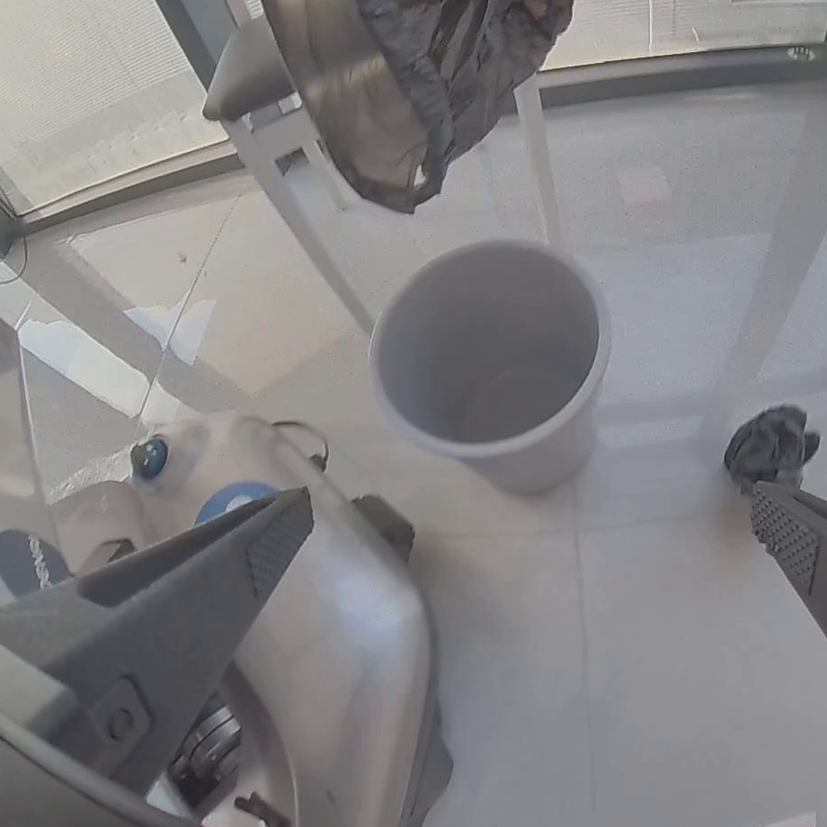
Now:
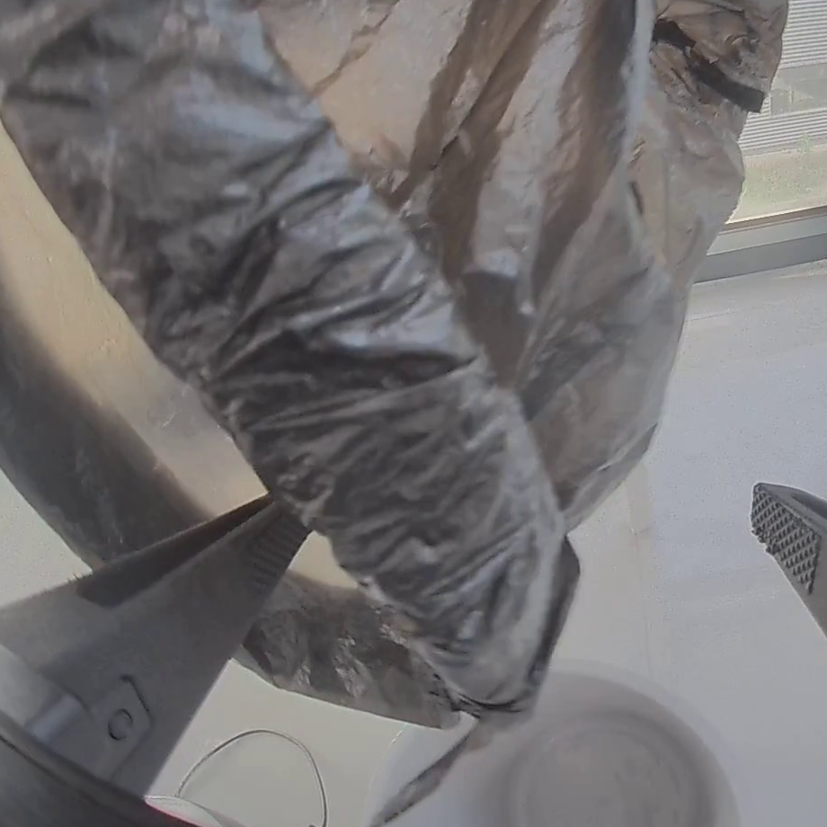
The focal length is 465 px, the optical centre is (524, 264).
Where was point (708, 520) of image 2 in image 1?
[605, 246]
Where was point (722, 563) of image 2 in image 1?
[614, 270]
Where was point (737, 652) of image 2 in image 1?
[623, 324]
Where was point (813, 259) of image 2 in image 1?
[708, 88]
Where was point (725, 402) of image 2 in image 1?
[625, 176]
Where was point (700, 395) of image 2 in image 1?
[606, 172]
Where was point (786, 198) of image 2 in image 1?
[693, 41]
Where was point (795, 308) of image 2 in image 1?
[688, 120]
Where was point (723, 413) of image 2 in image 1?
[622, 183]
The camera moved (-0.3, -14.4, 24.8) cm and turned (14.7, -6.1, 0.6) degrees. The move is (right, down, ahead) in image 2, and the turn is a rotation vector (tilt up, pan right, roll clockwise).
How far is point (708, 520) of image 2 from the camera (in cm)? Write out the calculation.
Same point in image 1: (605, 246)
Lens distortion: too large to triangulate
Depth ≈ 49.5 cm
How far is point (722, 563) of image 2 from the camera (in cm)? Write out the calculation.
Same point in image 1: (614, 270)
Lens distortion: too large to triangulate
Depth ≈ 44.8 cm
